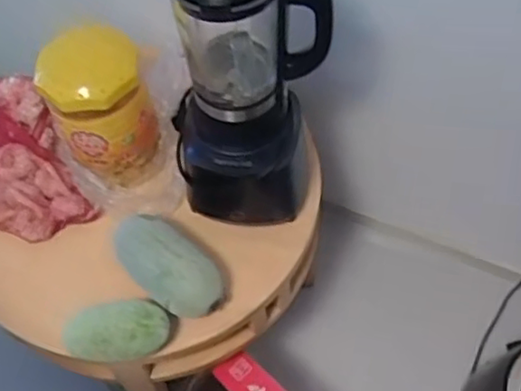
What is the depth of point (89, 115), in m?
0.932
